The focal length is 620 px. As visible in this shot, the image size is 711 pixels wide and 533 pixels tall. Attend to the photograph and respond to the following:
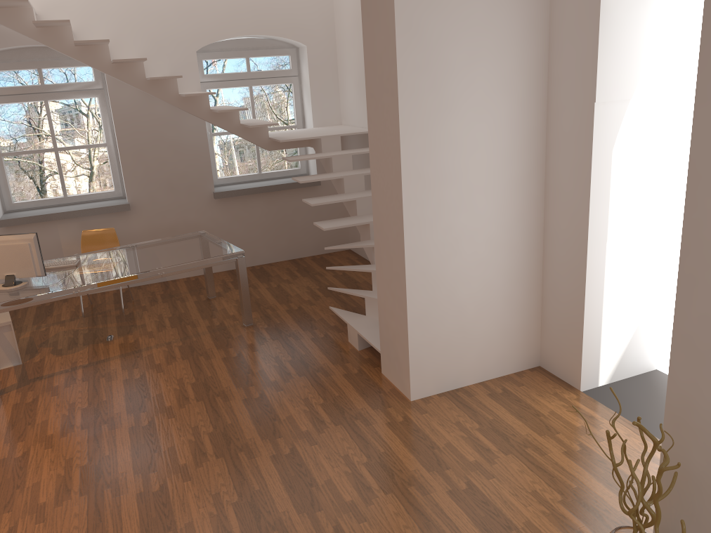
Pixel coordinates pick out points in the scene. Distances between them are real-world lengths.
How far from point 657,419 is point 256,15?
229 inches

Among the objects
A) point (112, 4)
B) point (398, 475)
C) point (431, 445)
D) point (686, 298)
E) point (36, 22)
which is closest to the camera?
point (686, 298)

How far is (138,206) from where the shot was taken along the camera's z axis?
718cm

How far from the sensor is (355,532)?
3.21 metres

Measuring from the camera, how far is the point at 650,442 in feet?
12.4

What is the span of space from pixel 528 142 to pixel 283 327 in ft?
9.39

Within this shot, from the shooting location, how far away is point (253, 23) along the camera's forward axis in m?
7.15

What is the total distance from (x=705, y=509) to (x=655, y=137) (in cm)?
267

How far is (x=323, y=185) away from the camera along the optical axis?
26.1 feet

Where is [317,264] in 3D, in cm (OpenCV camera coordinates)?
(-48, -3, 778)

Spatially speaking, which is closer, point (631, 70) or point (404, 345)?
point (631, 70)

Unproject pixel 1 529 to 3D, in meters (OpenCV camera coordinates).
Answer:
(-1.93, 1.44, 3.41)

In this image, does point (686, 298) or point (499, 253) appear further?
point (499, 253)

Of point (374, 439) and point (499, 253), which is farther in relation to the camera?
point (499, 253)

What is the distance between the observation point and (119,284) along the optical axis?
5.26m

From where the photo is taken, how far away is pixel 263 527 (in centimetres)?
329

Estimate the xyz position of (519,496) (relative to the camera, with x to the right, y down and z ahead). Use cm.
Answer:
(90, 125, 340)

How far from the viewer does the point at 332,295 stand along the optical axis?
6640mm

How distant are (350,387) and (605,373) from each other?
185cm

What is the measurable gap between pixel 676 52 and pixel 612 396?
2724 millimetres

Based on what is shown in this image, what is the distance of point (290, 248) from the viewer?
26.3 ft

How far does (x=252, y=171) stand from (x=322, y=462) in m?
6.62

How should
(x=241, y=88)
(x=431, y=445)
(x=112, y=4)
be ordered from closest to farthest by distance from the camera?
(x=431, y=445) → (x=112, y=4) → (x=241, y=88)
